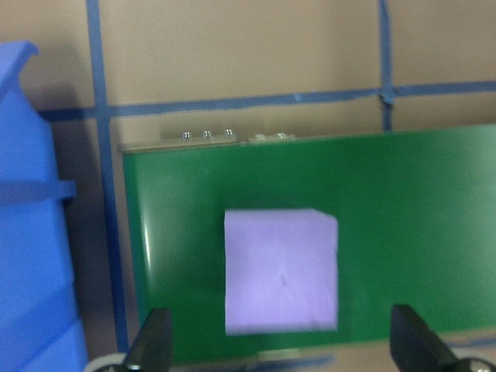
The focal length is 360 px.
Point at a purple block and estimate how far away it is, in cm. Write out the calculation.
Pixel: (280, 270)
Edges: (226, 272), (337, 271)
Size in the image = √((337 - 226)² + (272 - 271)²) = 111 px
True size ≈ 7.2 cm
Depth = focal length × true size / size in the image = 360 × 7.2 / 111 = 23.4 cm
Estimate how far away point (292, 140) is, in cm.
23.9
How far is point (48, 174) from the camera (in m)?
0.275
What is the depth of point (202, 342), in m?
0.242
